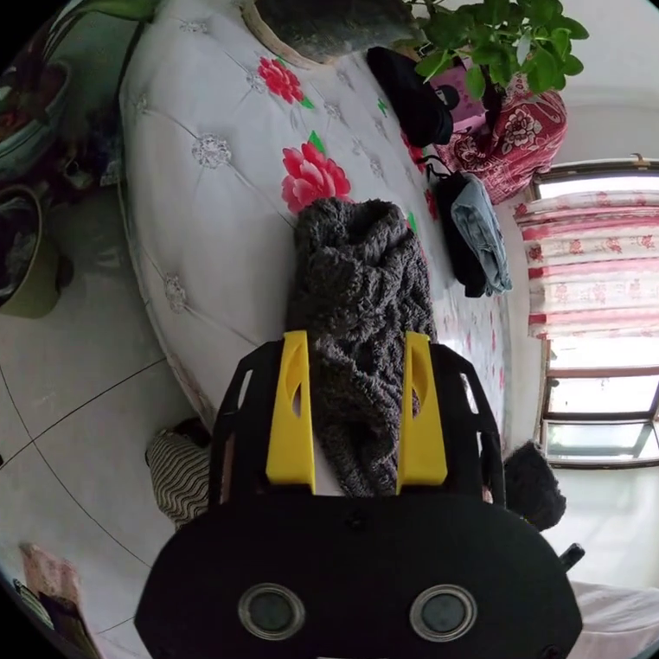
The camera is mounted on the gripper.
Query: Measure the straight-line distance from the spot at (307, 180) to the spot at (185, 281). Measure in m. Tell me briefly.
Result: A straight line from the spot at (307, 180) to the spot at (185, 281) would be 0.153m long.
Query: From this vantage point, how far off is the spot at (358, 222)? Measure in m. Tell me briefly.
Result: In this image, the depth of the spot at (358, 222) is roughly 0.197m.
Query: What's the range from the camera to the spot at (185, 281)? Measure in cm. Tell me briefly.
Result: The spot at (185, 281) appears at a camera distance of 16.0cm.
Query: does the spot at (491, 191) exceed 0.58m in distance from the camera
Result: yes
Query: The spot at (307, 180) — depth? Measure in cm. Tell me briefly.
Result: The spot at (307, 180) has a depth from the camera of 22.0cm.
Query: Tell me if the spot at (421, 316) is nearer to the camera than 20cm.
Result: no
